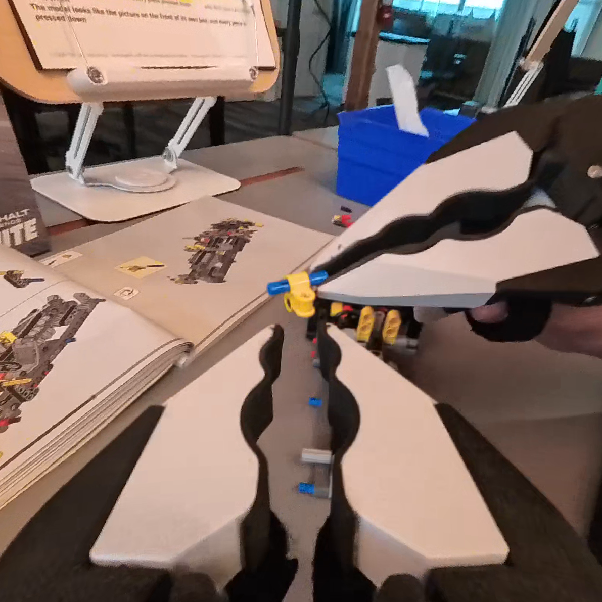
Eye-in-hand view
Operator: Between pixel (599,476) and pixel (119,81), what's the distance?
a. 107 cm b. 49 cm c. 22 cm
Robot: b
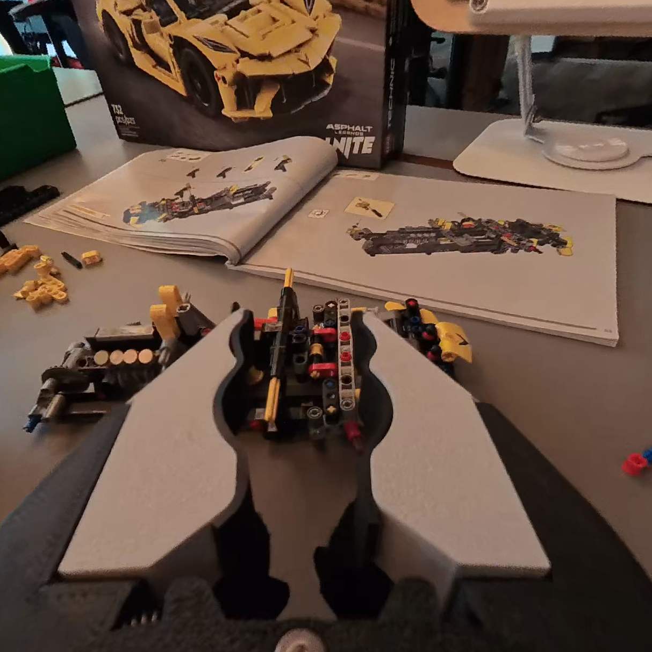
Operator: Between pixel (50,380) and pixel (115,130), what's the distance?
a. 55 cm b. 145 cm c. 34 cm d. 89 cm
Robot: a
